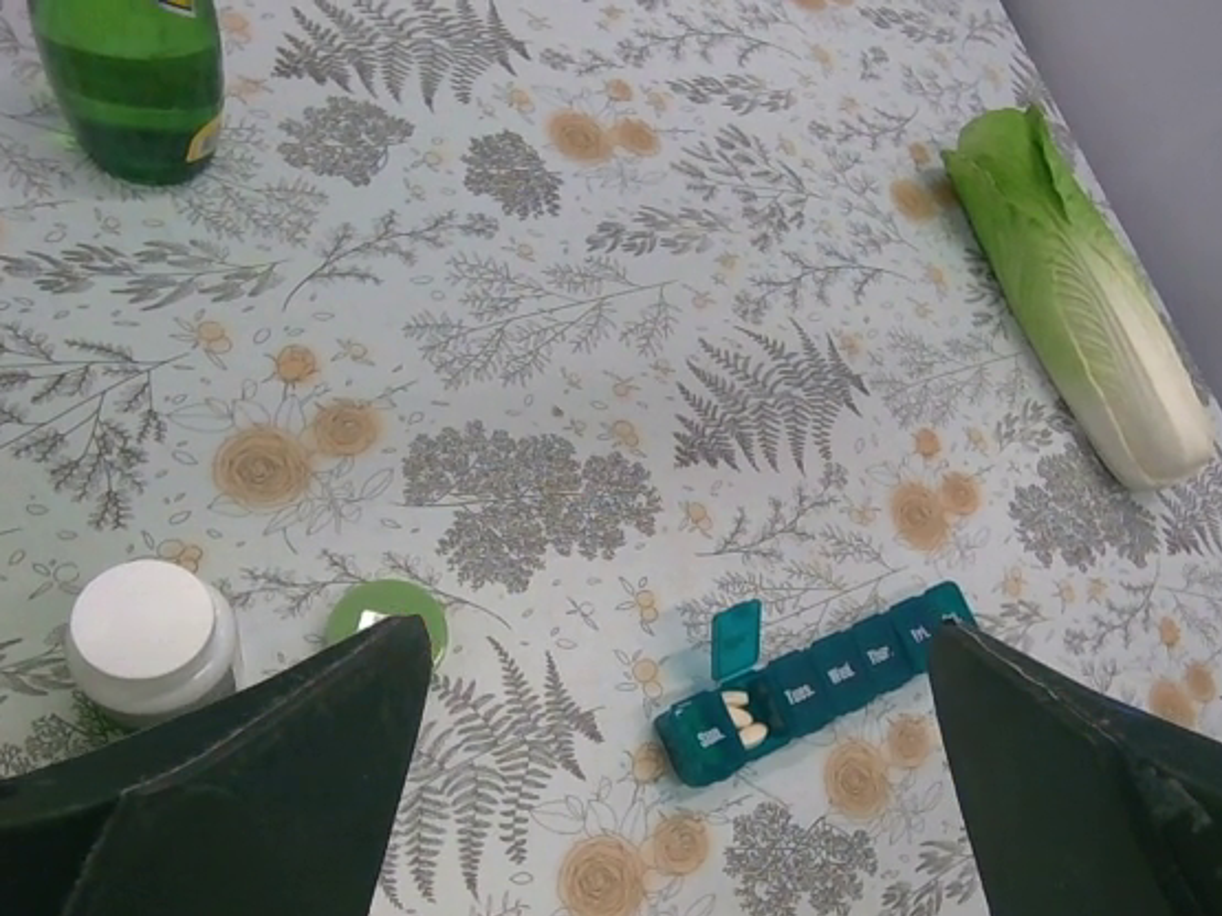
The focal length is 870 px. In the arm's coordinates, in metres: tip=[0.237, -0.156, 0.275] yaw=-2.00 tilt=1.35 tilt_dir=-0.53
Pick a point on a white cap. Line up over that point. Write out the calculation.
White cap: at (144, 617)
Going straight down, the gripper lands at: (419, 815)
Error right in the image ≈ -0.105 m
Error up in the image ≈ 0.042 m
Image right, in the arm's axes = (cos(yaw), sin(yaw)) = (cos(-2.00), sin(-2.00)) = (-0.416, -0.909)
Image up, in the arm's axes = (-sin(yaw), cos(yaw)) = (0.909, -0.416)
Move = error right × image right + error up × image up = -0.105 × (-0.416, -0.909) + 0.042 × (0.909, -0.416) = (0.082, 0.078) m
Goal = tip + move = (0.237, -0.156) + (0.082, 0.078) = (0.319, -0.078) m
Length of the move = √(0.082² + 0.078²) = 0.113 m
Already lined up (within 0.02 m)? 0.113 ≥ 0.02, so no
